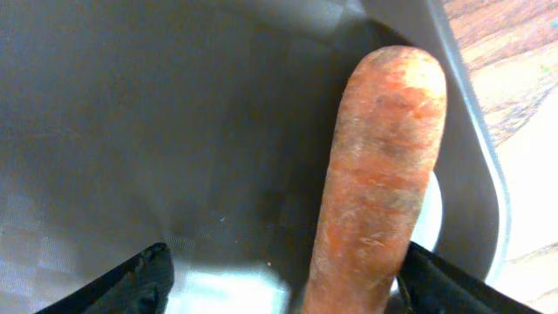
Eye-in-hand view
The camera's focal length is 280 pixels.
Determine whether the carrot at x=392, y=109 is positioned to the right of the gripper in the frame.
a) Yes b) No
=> a) Yes
